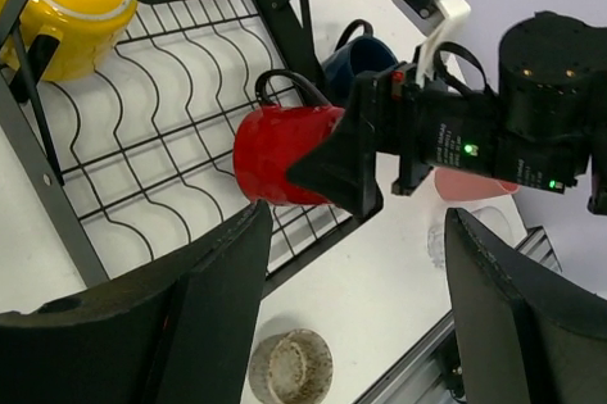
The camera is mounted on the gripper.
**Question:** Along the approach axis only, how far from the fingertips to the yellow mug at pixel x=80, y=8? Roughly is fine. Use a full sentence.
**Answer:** Depth-wise, along the approach, the yellow mug at pixel x=80, y=8 lies in front of the fingers by 20 centimeters.

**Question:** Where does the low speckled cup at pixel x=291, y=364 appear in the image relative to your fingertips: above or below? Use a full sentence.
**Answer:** In the image, the low speckled cup at pixel x=291, y=364 is below the fingertips.

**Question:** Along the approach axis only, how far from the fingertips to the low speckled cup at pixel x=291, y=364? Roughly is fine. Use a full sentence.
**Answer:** Depth-wise, along the approach, the low speckled cup at pixel x=291, y=364 lies in front of the fingers by 7 centimeters.

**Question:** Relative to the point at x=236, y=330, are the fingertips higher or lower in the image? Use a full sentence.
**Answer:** In the image, the fingertips appear higher than the point at x=236, y=330.

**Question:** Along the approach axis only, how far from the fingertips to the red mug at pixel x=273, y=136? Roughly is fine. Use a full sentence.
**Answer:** Depth-wise, along the approach, the red mug at pixel x=273, y=136 lies in front of the fingers by 19 centimeters.

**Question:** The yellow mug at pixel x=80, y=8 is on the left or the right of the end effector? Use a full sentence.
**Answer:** Relative to the end effector, the yellow mug at pixel x=80, y=8 falls on the left.

